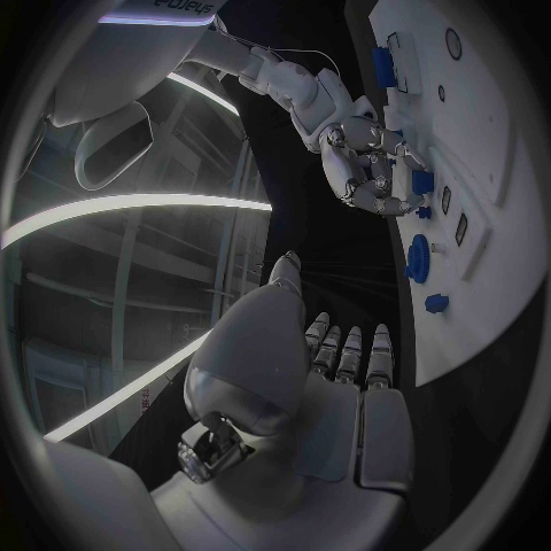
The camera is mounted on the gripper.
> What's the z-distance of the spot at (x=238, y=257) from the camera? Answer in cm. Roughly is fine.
Estimated at 248 centimetres.
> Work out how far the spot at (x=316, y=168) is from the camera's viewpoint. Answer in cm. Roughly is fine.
Roughly 119 centimetres from the viewpoint.
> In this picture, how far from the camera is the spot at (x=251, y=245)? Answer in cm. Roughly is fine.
Depth: 263 centimetres.
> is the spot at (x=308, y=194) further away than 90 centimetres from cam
Yes
